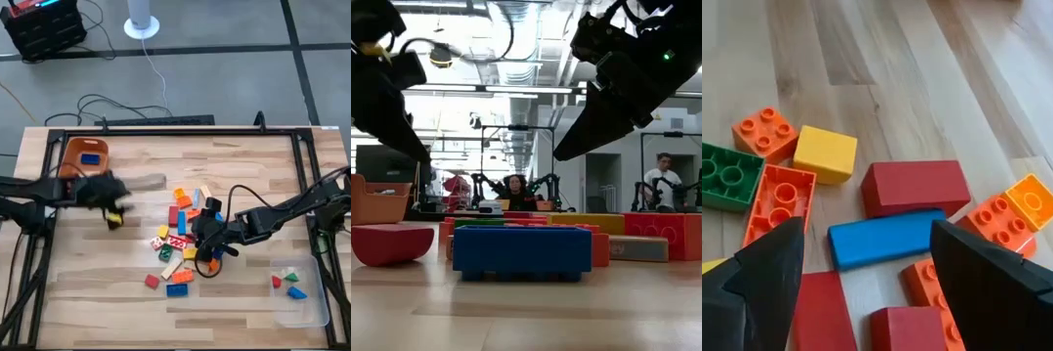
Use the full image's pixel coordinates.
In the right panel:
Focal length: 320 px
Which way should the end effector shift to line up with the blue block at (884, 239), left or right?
right
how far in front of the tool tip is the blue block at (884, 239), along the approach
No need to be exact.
7 centimetres
